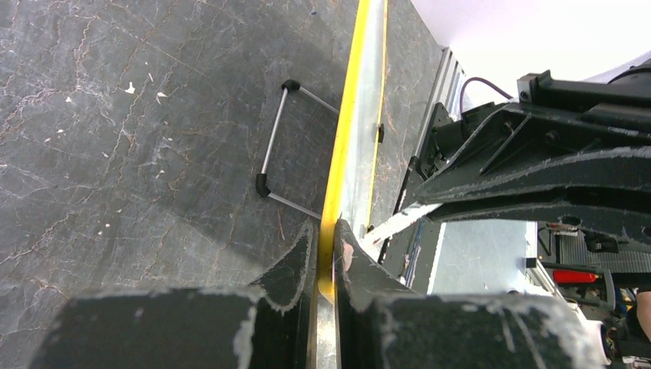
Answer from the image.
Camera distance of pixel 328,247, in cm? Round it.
11 centimetres
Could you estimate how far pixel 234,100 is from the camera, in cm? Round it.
35 centimetres
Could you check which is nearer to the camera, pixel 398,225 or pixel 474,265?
Pixel 398,225
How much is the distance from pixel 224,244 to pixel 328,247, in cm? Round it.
23 centimetres
